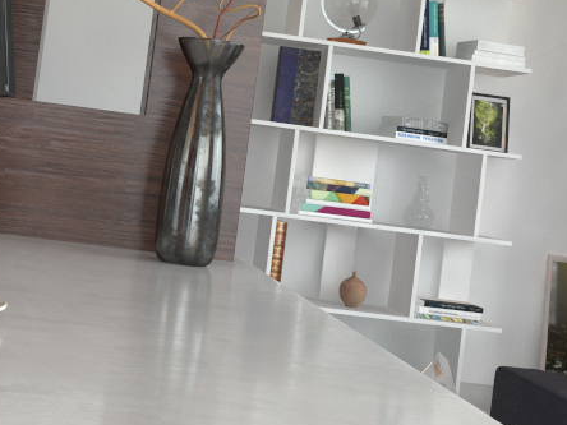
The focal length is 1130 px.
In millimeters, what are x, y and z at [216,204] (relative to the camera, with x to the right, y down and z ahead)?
(-363, -43, 6098)

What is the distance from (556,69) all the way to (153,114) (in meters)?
3.62

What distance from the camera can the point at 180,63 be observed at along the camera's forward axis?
1.83 meters

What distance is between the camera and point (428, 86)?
16.4 feet

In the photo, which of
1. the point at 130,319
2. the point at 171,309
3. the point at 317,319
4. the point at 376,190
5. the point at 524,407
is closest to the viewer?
the point at 130,319

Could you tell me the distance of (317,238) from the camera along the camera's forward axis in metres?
4.95

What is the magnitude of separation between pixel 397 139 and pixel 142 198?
294 cm

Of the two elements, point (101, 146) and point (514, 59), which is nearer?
point (101, 146)

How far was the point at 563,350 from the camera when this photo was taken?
16.9 feet

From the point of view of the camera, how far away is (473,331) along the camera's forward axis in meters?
5.12

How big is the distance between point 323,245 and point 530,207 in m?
0.94

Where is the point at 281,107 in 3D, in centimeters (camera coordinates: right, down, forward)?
(-1, -43, 464)

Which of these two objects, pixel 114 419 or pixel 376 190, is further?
pixel 376 190

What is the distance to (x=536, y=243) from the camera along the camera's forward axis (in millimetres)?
5151

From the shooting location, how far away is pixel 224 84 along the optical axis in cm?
185

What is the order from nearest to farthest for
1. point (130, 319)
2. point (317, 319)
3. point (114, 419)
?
1. point (114, 419)
2. point (130, 319)
3. point (317, 319)

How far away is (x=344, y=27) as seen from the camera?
185 inches

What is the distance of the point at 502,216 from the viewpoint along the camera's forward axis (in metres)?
5.11

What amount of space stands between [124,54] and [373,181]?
3.96 ft

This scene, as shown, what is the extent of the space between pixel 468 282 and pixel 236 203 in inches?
131

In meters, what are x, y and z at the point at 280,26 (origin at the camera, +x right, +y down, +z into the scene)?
(-0.01, -0.81, 4.86)

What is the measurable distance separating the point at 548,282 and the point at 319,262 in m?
1.02

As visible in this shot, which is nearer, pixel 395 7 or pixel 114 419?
pixel 114 419
